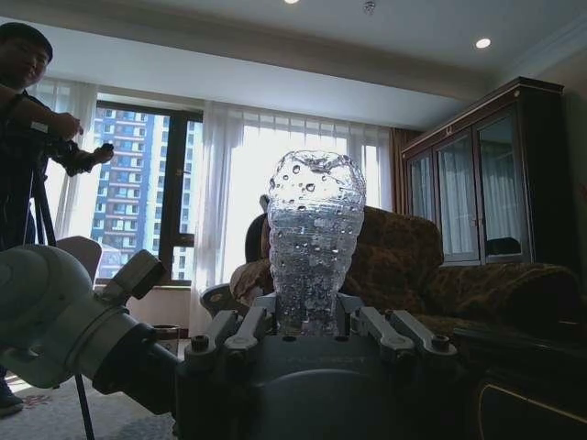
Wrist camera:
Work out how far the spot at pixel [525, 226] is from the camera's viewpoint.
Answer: It's 243.1 cm away.
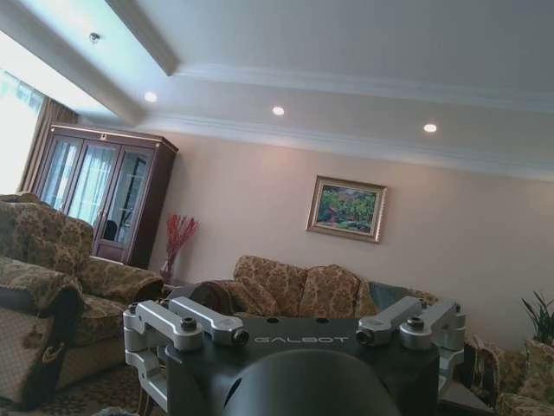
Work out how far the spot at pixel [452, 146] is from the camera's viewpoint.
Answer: It's 354.1 cm away.
